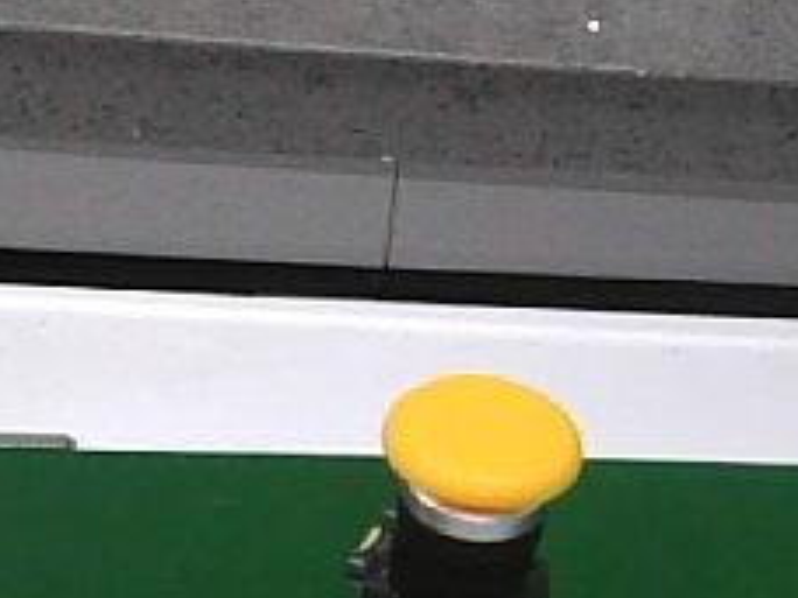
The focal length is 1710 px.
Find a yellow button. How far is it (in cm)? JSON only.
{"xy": [477, 442], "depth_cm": 31.5}
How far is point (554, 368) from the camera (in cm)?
59.6
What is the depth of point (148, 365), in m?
0.573
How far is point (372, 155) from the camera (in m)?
0.582
